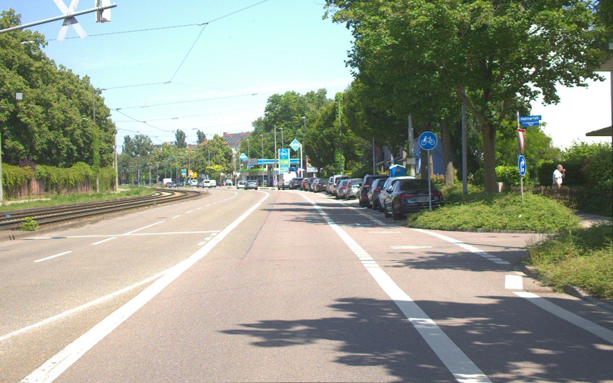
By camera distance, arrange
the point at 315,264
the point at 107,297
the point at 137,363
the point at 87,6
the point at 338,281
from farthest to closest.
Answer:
the point at 87,6, the point at 315,264, the point at 338,281, the point at 107,297, the point at 137,363

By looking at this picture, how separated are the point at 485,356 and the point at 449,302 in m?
4.16

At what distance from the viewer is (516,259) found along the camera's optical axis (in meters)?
20.7

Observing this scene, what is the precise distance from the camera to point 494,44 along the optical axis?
34208 mm

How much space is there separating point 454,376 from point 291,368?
4.30 ft

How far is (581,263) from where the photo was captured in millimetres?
16658

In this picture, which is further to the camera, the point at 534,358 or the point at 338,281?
the point at 338,281

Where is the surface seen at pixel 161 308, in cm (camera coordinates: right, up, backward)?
(-167, -140, -1280)

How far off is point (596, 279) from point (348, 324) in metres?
4.77

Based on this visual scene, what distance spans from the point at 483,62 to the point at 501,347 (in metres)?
26.0

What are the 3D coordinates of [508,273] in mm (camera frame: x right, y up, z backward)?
(3360, -1404, -17989)

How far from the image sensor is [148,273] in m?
17.9

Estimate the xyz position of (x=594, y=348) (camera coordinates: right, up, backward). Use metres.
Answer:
(2.67, -1.47, -10.10)

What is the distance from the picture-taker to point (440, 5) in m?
34.3

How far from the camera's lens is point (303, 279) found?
54.2 ft

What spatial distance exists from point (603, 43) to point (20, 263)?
2262cm

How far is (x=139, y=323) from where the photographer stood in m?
11.4

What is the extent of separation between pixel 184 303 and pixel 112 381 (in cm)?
510

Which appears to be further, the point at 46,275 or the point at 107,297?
the point at 46,275

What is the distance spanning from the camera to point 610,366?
906 centimetres

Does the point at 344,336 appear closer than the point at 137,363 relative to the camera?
No

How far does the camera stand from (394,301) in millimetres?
13773

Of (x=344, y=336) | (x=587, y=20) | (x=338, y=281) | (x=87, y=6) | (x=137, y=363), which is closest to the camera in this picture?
(x=137, y=363)
